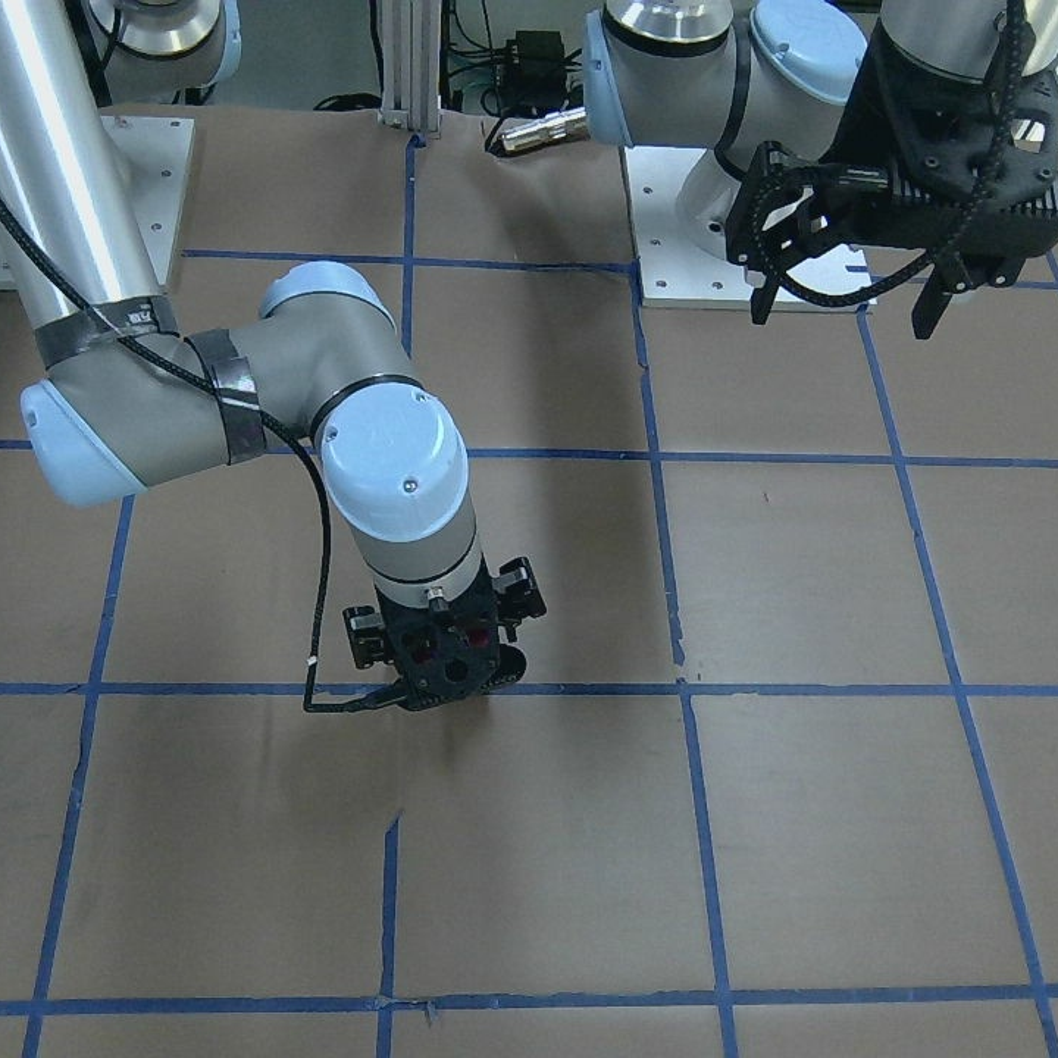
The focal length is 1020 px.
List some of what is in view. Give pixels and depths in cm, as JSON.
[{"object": "aluminium frame post", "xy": [412, 30], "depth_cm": 109.0}]
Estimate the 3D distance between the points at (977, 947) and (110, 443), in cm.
71.0
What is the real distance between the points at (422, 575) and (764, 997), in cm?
41.6
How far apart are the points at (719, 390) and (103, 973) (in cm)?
74.9
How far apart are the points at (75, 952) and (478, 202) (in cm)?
83.9
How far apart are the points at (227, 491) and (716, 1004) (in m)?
0.590
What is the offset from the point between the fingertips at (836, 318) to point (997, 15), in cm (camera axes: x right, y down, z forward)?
-0.2, -7.8, -18.6
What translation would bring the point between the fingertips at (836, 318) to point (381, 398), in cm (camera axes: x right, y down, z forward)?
-25.7, 5.1, -3.2
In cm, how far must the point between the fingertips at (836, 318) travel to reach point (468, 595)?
27.9
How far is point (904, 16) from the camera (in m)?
0.421
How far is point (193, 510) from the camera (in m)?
0.931
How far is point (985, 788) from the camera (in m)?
0.832
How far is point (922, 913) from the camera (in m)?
0.782
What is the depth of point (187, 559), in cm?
90.2
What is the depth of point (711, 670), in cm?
87.2
